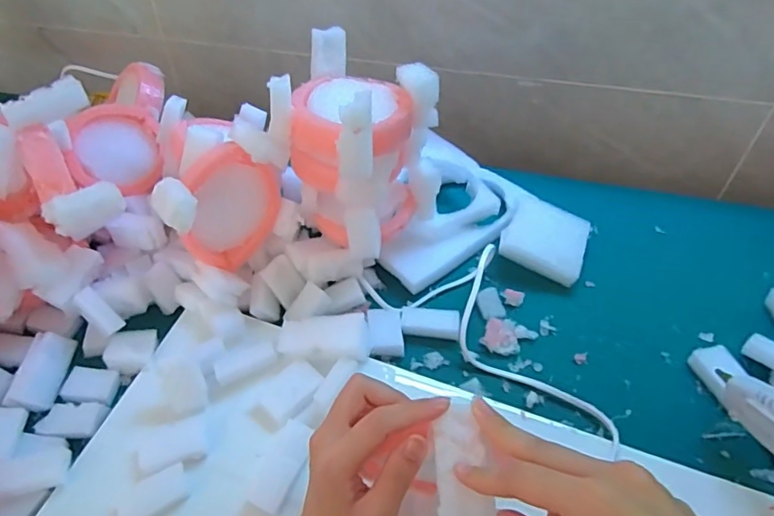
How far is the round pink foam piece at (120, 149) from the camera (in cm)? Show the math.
Edges: (66, 154), (161, 155)
Real span ≈ 9.9 cm
Span in the image = √((161 - 66)² + (155 - 154)²) = 95 px
Focal length ≈ 540 px
Depth = focal length × real span / span in the image = 540 × 9.9 / 95 = 56.3 cm
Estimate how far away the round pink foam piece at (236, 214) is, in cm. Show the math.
Edges: (230, 141), (230, 272)
Real span ≈ 11.8 cm
Span in the image = 272 - 141 = 131 px
Depth = focal length × real span / span in the image = 540 × 11.8 / 131 = 48.6 cm
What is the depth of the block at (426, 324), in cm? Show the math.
Edges: (400, 320), (459, 326)
Real span ≈ 5.2 cm
Span in the image = √((459 - 400)² + (326 - 320)²) = 59 px
Depth = focal length × real span / span in the image = 540 × 5.2 / 59 = 47.6 cm
